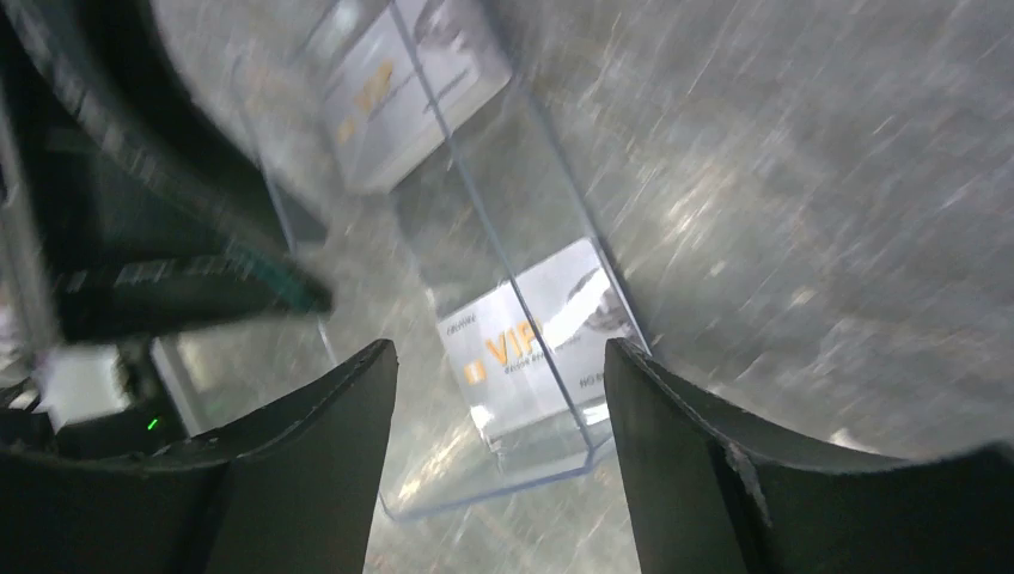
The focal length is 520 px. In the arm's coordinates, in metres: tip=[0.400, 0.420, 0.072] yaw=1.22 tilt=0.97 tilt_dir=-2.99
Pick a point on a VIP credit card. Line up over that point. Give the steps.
VIP credit card: pixel (582, 317)
Going straight down, the gripper lands at: (589, 323)
Gap right in the image ≈ -0.003 m
Gap up in the image ≈ 0.002 m
Image right, in the arm's axes = (cos(yaw), sin(yaw)) = (cos(1.22), sin(1.22)) = (0.344, 0.939)
Image up, in the arm's axes = (-sin(yaw), cos(yaw)) = (-0.939, 0.344)
Move = gap right × image right + gap up × image up = -0.003 × (0.344, 0.939) + 0.002 × (-0.939, 0.344) = (-0.003, -0.002) m
Target = tip + move = (0.400, 0.420) + (-0.003, -0.002) = (0.397, 0.418) m
Distance to move = √((-0.003)² + (-0.002)²) = 0.004 m
Lined up to begin with (within 0.02 m)? 0.004 < 0.02, so yes
